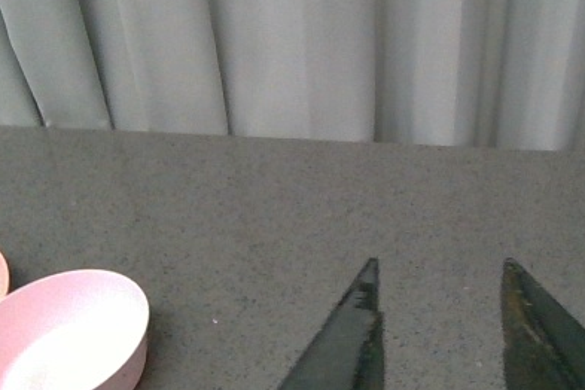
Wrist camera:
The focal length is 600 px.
The in-plane displacement between the gripper axis and the bowl at x=52, y=359 amounts to 24.2cm to the left and 27.7cm down.
From the viewpoint of this photo, the bowl at x=52, y=359 is 42.1cm away.
